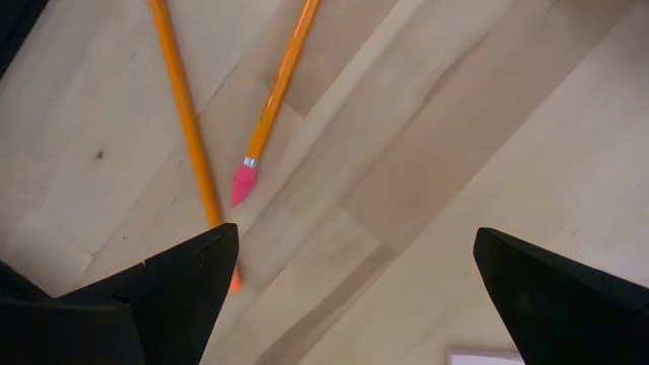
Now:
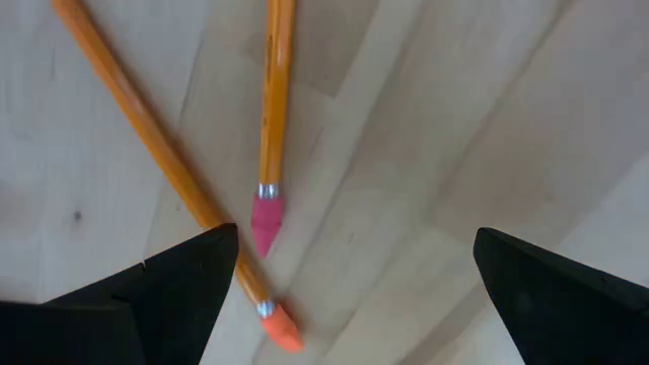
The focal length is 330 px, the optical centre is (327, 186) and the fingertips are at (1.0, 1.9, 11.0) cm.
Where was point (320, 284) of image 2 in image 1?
[265, 240]
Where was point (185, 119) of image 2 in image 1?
[210, 104]
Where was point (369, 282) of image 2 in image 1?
[297, 246]
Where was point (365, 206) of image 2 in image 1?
[307, 188]
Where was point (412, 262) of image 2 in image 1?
[328, 234]
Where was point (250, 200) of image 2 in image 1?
[236, 164]
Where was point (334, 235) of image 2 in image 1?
[283, 205]
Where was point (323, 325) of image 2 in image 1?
[258, 277]
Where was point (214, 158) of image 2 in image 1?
[220, 133]
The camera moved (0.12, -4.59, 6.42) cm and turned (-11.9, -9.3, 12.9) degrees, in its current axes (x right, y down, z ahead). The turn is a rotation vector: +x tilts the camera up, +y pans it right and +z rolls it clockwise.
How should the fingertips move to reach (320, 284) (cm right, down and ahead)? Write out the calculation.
Match in image 1: (265, 240)
Lens distortion: small
Without the rotation = (265, 240) rotated by (11.9, 9.3, -12.9) degrees = (325, 177)
Disparity in y = 177 - 284 = -107 px
Pixels from centre = 177 - 186 = -9 px
Depth = (focal length * move down - pixels from centre * move ahead) / disparity = (330 * (-4.59) - (-9) * 6.42) / (-107) = (-1514.7 - (-57.78)) / (-107) = -1456.92 / (-107) = 13.6 cm
Right of the camera = (x - centre x) * depth / focal length = (320 - 327) * 13.6 / 330 = -0.3 cm
Down from the camera = (y - centre y) * depth / focal length = (284 - 186) * 13.6 / 330 = 4.0 cm
Offset = (right, down, depth) - fingertips = (-0.3, 4.0, 13.6) - (1.0, 1.9, 11.0) = (-1.3, 2.1, 2.6) cm
Would the fingertips close on that exact spot? no
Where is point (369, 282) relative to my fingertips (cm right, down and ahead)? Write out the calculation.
Match in image 1: (297, 246)
Lens distortion: small
Without the rotation = (297, 246) rotated by (11.9, 9.3, -12.9) degrees = (357, 176)
Disparity in y = 176 - 282 = -106 px
Pixels from centre = 176 - 186 = -10 px
Depth = (focal length * move down - pixels from centre * move ahead) / disparity = (330 * (-4.59) - (-10) * 6.42) / (-106) = (-1514.7 - (-64.2)) / (-106) = -1450.5 / (-106) = 13.7 cm
Right of the camera = (x - centre x) * depth / focal length = (369 - 327) * 13.7 / 330 = 1.7 cm
Down from the camera = (y - centre y) * depth / focal length = (282 - 186) * 13.7 / 330 = 4.0 cm
Offset = (right, down, depth) - fingertips = (1.7, 4.0, 13.7) - (1.0, 1.9, 11.0) = (0.7, 2.1, 2.7) cm
Would the fingertips close on that exact spot? no
